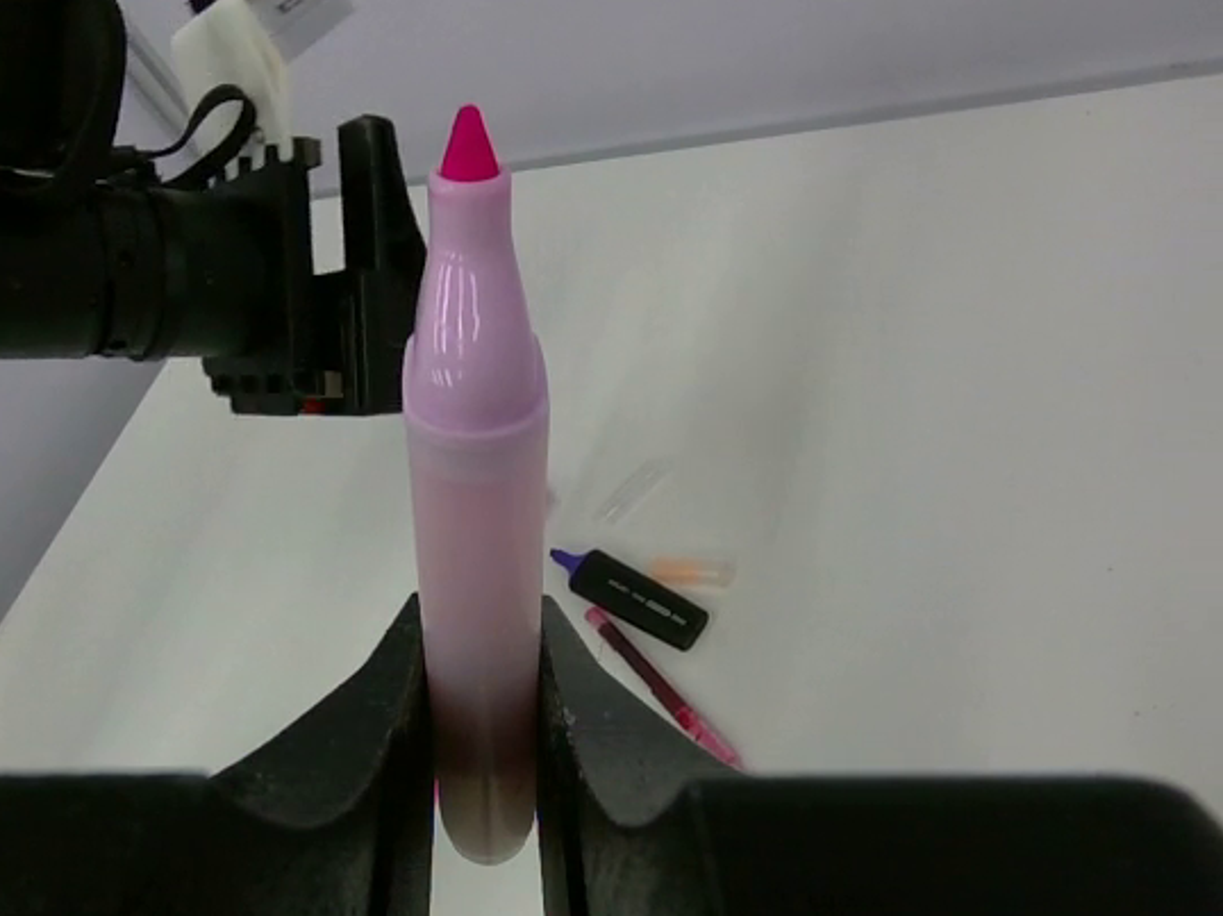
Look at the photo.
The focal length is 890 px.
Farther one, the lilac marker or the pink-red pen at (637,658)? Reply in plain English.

Looking at the lilac marker and the pink-red pen at (637,658), the one further back is the pink-red pen.

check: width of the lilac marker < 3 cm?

Yes.

